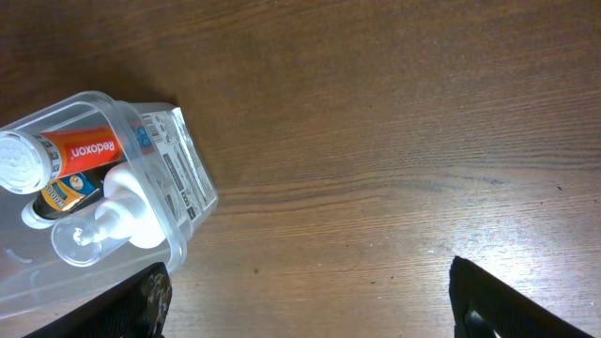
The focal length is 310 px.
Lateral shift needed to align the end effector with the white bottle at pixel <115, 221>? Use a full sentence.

Measured left/right from the fingertips, the white bottle at pixel <115, 221> sits 11.0 cm left.

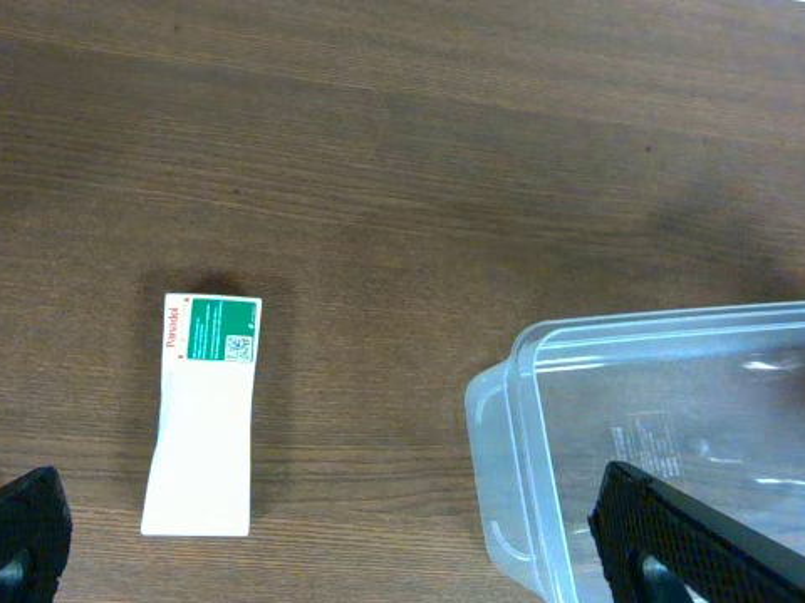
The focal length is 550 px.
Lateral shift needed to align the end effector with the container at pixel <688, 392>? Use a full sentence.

Measured left/right from the fingertips, the container at pixel <688, 392> sits 22.4 cm right.

